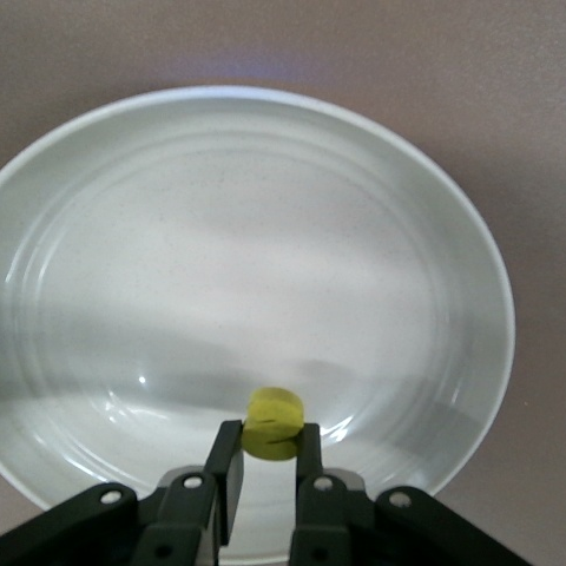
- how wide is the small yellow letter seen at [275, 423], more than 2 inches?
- No
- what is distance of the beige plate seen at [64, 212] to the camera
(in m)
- Approximately 0.148 metres.
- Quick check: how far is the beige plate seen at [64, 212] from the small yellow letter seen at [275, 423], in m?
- Best guess: 0.097 metres.
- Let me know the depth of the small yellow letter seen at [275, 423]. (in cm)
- Estimated at 14.6 centimetres.
